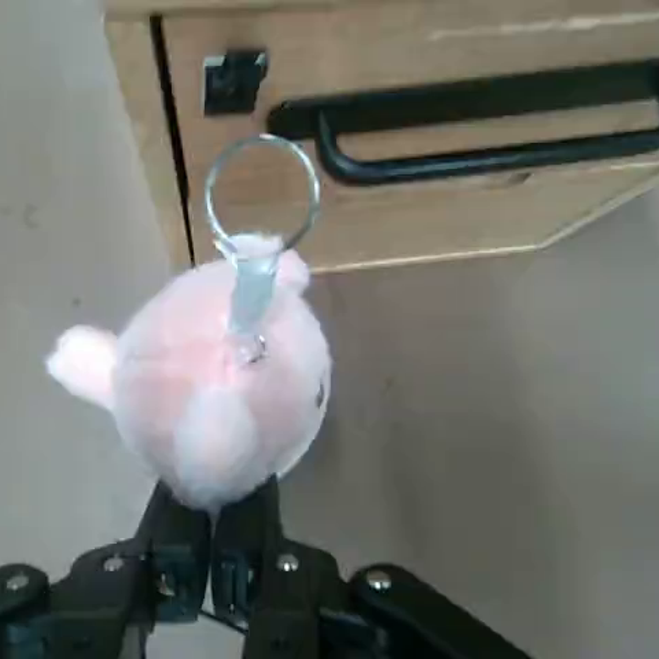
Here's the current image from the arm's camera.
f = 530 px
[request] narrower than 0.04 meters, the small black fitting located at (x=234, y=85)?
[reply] yes
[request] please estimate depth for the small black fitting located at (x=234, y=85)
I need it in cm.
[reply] 19.6 centimeters
